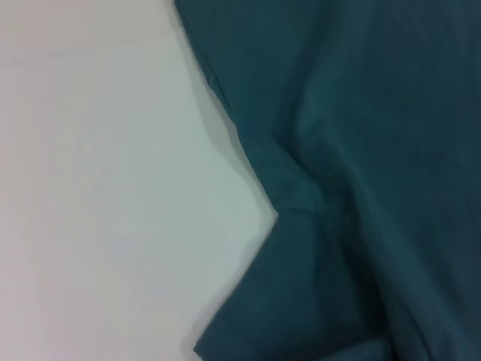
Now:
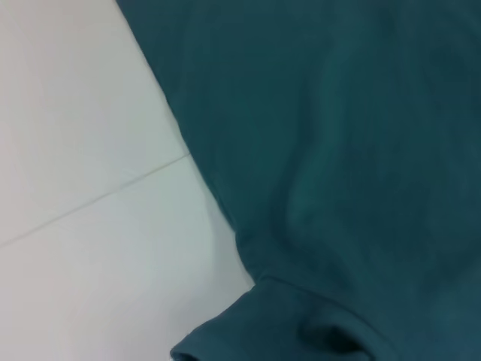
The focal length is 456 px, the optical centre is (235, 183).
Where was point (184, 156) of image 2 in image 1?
[171, 27]
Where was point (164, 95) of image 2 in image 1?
out of view
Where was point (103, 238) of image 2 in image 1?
[46, 99]
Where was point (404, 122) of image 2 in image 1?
[440, 41]
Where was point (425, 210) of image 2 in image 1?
[453, 136]
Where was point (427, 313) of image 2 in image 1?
[444, 248]
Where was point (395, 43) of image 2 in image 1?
out of view
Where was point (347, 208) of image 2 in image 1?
[364, 118]
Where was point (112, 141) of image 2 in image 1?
out of view
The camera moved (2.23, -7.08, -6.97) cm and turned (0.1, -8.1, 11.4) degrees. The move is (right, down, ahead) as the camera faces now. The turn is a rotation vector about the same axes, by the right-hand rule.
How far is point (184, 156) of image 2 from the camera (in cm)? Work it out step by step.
Same point in image 1: (171, 27)
Lens distortion: small
Without the rotation = (171, 27) rotated by (-0.1, 8.1, -11.4) degrees = (207, 39)
Disparity in y = 39 - 156 = -117 px
Pixels from centre = 39 - 183 = -144 px
Depth = (focal length * move down - pixels from centre * move ahead) / disparity = (456 * (-7.08) - (-144) * (-6.97)) / (-117) = (-3228.48 - 1003.68) / (-117) = -4232.16 / (-117) = 36.2 cm
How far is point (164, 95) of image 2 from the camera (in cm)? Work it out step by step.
Same point in image 1: out of view, so can't triangulate
Depth ≈ 39.4 cm
